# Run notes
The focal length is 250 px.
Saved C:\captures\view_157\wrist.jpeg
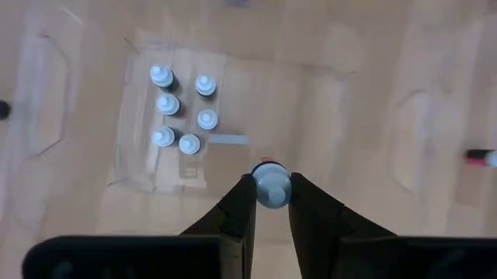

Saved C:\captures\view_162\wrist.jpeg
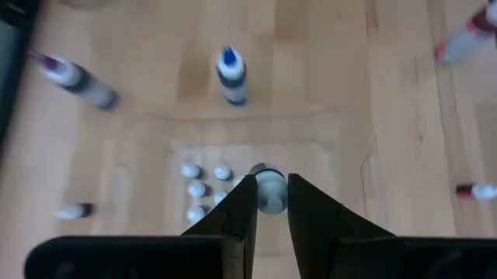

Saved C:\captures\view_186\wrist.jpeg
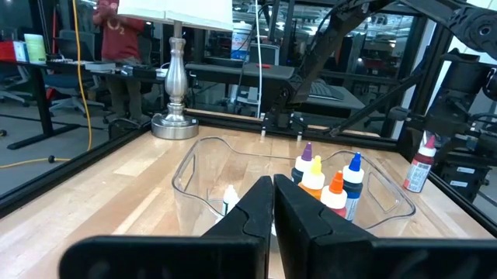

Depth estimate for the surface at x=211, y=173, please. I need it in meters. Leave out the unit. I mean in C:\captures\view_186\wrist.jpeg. 0.497
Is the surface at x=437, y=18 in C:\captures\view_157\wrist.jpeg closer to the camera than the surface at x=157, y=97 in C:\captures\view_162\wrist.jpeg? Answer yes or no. yes
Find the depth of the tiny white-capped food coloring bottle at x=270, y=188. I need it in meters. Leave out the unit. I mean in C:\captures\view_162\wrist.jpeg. 0.101
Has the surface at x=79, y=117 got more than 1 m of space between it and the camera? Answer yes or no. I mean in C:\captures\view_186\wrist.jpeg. yes
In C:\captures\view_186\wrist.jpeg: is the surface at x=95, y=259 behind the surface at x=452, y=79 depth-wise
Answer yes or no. no
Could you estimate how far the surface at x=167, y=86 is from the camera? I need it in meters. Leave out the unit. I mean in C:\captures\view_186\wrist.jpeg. 0.658
